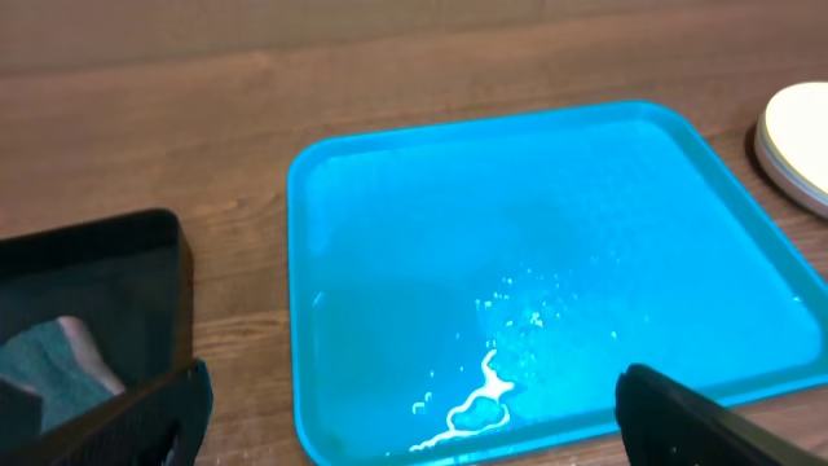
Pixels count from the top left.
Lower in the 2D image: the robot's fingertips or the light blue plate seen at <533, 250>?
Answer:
The robot's fingertips.
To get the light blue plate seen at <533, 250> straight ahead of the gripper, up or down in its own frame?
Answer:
Down.
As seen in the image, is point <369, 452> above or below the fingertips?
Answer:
Below.
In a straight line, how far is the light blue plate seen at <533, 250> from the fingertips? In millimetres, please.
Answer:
~281 millimetres.
